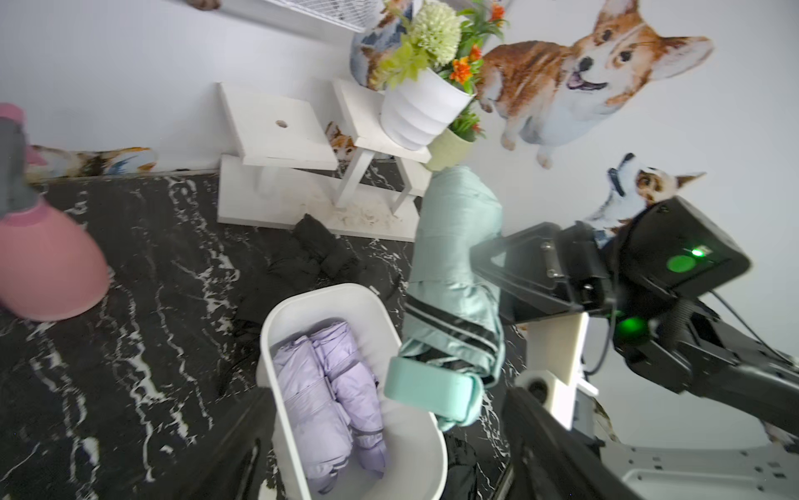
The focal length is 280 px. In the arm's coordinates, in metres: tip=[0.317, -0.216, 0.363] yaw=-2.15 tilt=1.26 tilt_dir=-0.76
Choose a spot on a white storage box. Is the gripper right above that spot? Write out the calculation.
White storage box: at (414, 476)
Where the gripper would land: (243, 482)
Offset right in the image ≈ 0.175 m
Offset up in the image ≈ 0.006 m
Image right, in the arm's axes = (cos(yaw), sin(yaw)) = (cos(-2.15), sin(-2.15)) = (-0.547, -0.837)
Image up, in the arm's axes = (-sin(yaw), cos(yaw)) = (0.837, -0.547)
Move = offset right × image right + offset up × image up = 0.175 × (-0.547, -0.837) + 0.006 × (0.837, -0.547) = (-0.091, -0.150) m
Target = tip + move = (0.317, -0.216) + (-0.091, -0.150) = (0.226, -0.366) m
Distance to move = √((-0.091)² + (-0.150)²) = 0.175 m
Lined up (within 0.02 m)? 0.175 ≥ 0.02, so no
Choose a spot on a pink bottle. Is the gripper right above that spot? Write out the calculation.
Pink bottle: at (70, 285)
Where the gripper would land: (243, 482)
Offset right in the image ≈ -0.226 m
Offset up in the image ≈ 0.141 m
Image right, in the arm's axes = (cos(yaw), sin(yaw)) = (cos(-2.15), sin(-2.15)) = (-0.547, -0.837)
Image up, in the arm's axes = (-sin(yaw), cos(yaw)) = (0.837, -0.547)
Move = offset right × image right + offset up × image up = -0.226 × (-0.547, -0.837) + 0.141 × (0.837, -0.547) = (0.242, 0.112) m
Target = tip + move = (0.317, -0.216) + (0.242, 0.112) = (0.559, -0.104) m
Distance to move = √(0.242² + 0.112²) = 0.267 m
Lined up (within 0.02 m)? 0.267 ≥ 0.02, so no
